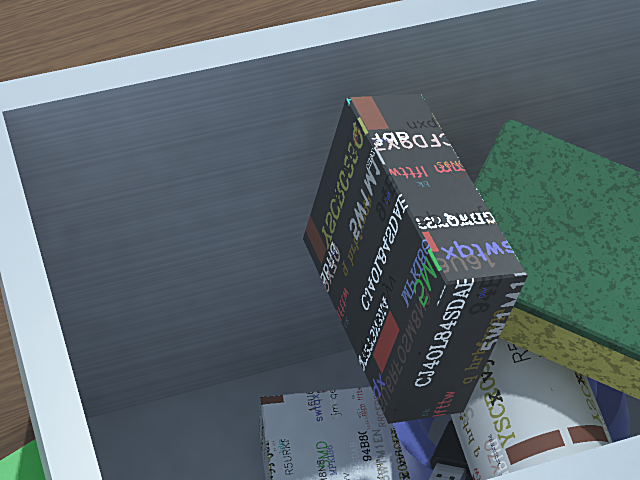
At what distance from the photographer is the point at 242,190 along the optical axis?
21.61 inches

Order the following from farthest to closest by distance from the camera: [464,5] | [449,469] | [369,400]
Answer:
1. [369,400]
2. [449,469]
3. [464,5]

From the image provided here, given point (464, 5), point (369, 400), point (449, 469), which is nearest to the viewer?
point (464, 5)

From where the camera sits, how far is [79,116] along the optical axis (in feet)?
1.591

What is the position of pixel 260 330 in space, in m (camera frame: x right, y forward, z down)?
(-0.027, 0.637, 0.041)

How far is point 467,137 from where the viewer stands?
0.570 metres

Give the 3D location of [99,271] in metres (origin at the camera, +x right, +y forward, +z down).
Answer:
(-0.088, 0.560, 0.013)

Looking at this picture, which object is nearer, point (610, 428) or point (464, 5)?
point (464, 5)

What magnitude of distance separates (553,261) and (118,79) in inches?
6.47

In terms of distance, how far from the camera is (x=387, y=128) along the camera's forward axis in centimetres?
47.4

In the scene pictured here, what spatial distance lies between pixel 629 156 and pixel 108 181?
0.239 meters

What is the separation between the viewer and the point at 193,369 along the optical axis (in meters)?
0.645

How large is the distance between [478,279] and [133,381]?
0.816ft

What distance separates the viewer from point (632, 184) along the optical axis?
1.697 ft

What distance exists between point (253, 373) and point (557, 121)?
7.50 inches

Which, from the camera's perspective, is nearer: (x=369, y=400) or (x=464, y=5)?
(x=464, y=5)

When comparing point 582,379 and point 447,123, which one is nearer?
point 582,379

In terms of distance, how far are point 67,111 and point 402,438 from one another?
0.659 ft

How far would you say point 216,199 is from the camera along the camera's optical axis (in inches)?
21.57

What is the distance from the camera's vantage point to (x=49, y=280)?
55.4 centimetres

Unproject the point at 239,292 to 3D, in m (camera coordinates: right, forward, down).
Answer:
(-0.035, 0.606, 0.023)

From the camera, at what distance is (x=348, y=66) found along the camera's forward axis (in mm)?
511

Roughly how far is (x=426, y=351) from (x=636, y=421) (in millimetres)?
247
